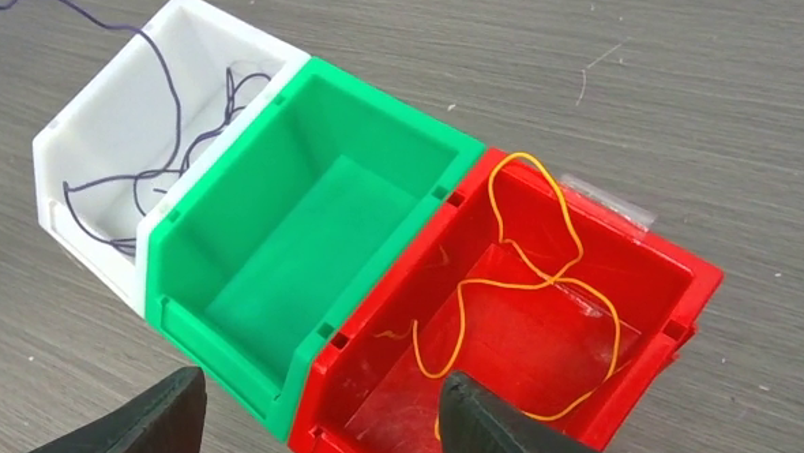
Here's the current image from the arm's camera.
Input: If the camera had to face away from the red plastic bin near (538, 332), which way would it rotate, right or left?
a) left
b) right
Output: a)
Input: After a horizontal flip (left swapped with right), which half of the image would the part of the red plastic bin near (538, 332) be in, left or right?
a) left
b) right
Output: a)
